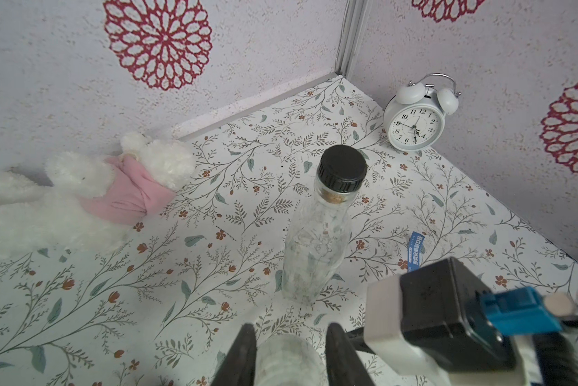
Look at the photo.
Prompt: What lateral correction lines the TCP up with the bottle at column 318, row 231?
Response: 1.9 cm to the right

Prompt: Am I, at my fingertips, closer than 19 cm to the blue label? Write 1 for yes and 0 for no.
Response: 0

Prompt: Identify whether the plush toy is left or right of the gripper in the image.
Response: left

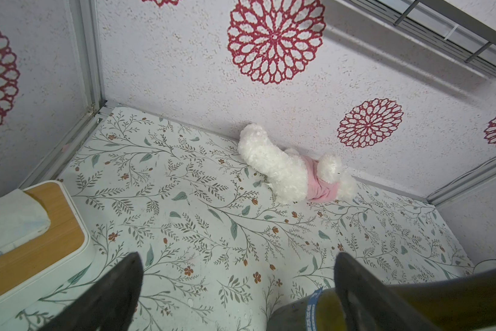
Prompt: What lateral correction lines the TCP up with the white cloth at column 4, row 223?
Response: 28.7 cm to the left

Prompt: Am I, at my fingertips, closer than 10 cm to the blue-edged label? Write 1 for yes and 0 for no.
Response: 0

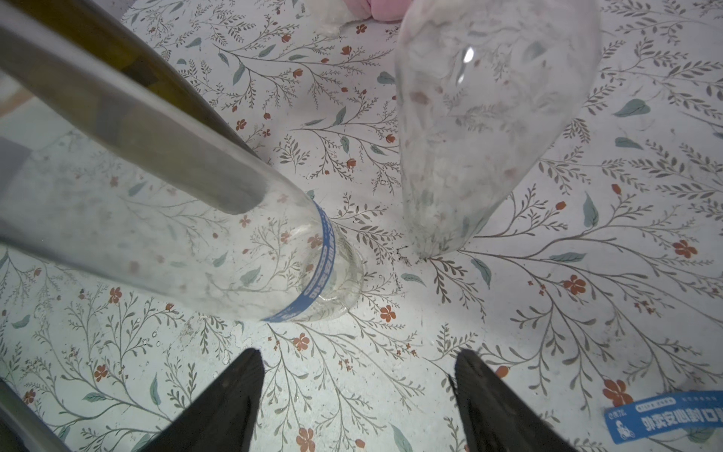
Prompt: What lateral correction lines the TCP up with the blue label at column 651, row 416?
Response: 21.6 cm to the right

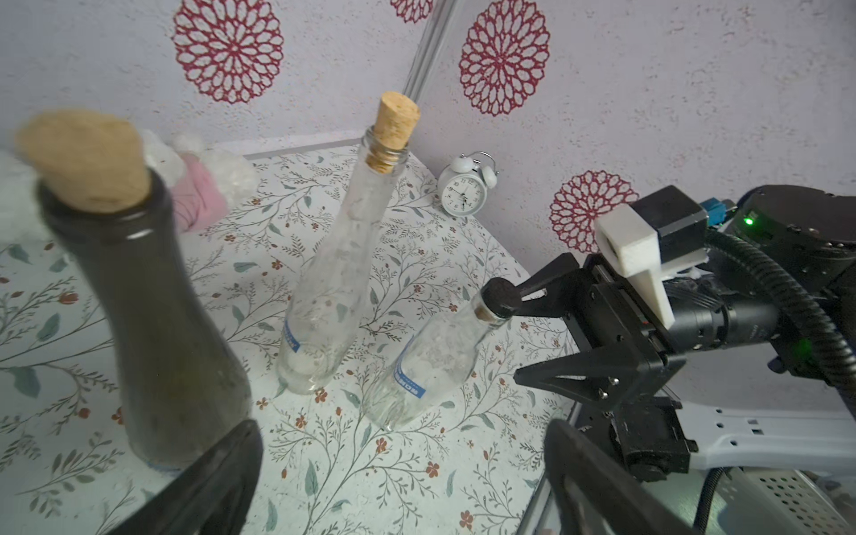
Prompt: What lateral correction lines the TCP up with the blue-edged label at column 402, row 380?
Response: 0.5 cm to the left

